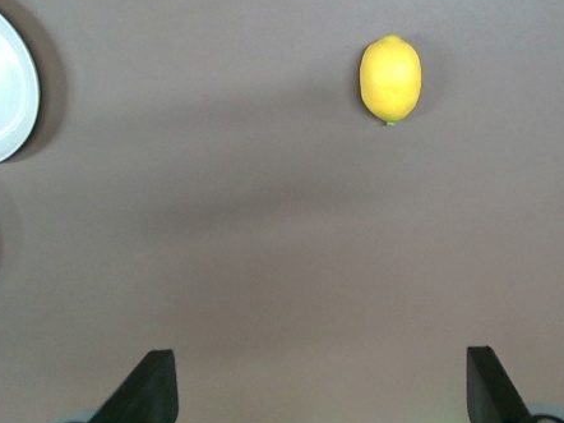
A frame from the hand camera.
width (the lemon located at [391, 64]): 0.061 m
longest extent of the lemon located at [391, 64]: 0.091 m
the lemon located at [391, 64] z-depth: 0.490 m
